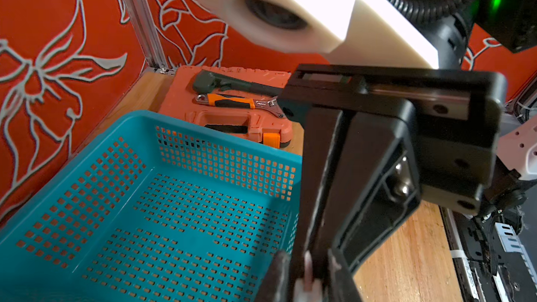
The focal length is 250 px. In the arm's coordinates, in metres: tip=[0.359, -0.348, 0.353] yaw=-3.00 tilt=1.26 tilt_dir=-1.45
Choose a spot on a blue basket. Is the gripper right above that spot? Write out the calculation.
Blue basket: at (128, 261)
Where the gripper would land: (306, 262)
Error right in the image ≈ -0.240 m
Error up in the image ≈ 0.093 m
Image right, in the arm's axes = (cos(yaw), sin(yaw)) = (cos(-3.00), sin(-3.00)) = (-0.990, -0.141)
Image up, in the arm's axes = (-sin(yaw), cos(yaw)) = (0.141, -0.990)
Move = error right * image right + error up * image up = -0.240 * (-0.990, -0.141) + 0.093 * (0.141, -0.990) = (0.251, -0.058) m
New position = tip + move = (0.359, -0.348) + (0.251, -0.058) = (0.610, -0.406) m
Distance to move = sqrt(0.251^2 + (-0.058)^2) = 0.258 m
Lined up (within 0.02 m)? 0.258 >= 0.02, so no
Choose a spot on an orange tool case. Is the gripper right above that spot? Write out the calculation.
Orange tool case: at (256, 125)
Where the gripper would land: (306, 262)
Error right in the image ≈ -0.080 m
Error up in the image ≈ 0.322 m
Image right, in the arm's axes = (cos(yaw), sin(yaw)) = (cos(-3.00), sin(-3.00)) = (-0.990, -0.141)
Image up, in the arm's axes = (-sin(yaw), cos(yaw)) = (0.141, -0.990)
Move = error right * image right + error up * image up = -0.080 * (-0.990, -0.141) + 0.322 * (0.141, -0.990) = (0.125, -0.307) m
New position = tip + move = (0.359, -0.348) + (0.125, -0.307) = (0.484, -0.655) m
Distance to move = sqrt(0.125^2 + (-0.307)^2) = 0.331 m
Lined up (within 0.02 m)? 0.331 >= 0.02, so no
